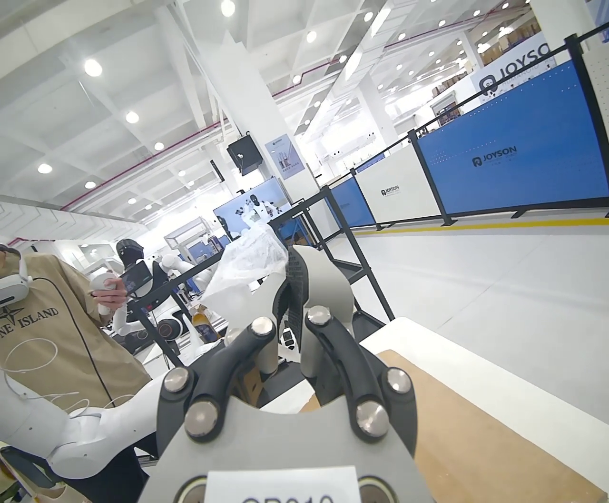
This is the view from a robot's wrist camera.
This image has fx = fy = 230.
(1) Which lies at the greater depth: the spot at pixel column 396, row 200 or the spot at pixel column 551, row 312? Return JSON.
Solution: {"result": "spot at pixel column 396, row 200"}
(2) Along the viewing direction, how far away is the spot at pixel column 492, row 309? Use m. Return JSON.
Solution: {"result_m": 1.30}
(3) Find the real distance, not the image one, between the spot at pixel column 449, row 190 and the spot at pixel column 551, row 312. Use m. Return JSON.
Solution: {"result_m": 1.69}
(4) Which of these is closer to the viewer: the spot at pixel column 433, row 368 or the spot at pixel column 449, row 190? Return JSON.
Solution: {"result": "spot at pixel column 433, row 368"}
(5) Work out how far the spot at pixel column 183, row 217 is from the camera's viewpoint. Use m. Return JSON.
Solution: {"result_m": 6.05}
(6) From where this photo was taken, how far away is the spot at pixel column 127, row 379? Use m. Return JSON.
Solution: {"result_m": 0.77}
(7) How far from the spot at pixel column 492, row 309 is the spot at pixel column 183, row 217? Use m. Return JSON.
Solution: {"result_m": 6.39}
